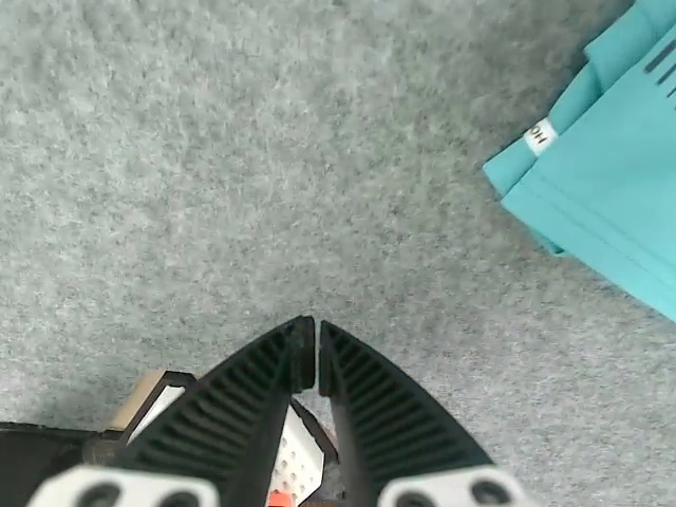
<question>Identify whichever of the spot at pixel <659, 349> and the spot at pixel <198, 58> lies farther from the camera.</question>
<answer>spot at pixel <659, 349></answer>
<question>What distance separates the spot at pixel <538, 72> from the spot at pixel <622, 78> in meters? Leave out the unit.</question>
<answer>0.029</answer>
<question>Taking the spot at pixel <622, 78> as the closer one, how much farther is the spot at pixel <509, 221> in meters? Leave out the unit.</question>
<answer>0.045</answer>
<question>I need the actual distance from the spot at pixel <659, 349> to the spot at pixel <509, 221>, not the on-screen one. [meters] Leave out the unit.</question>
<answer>0.106</answer>
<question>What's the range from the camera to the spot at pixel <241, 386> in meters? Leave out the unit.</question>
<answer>0.102</answer>
